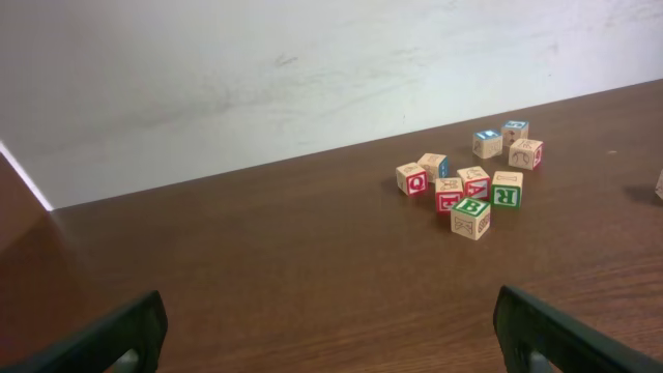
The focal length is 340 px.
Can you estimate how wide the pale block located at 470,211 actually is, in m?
0.04
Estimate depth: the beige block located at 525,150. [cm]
43
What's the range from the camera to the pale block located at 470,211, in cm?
35
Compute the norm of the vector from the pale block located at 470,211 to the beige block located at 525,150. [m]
0.16
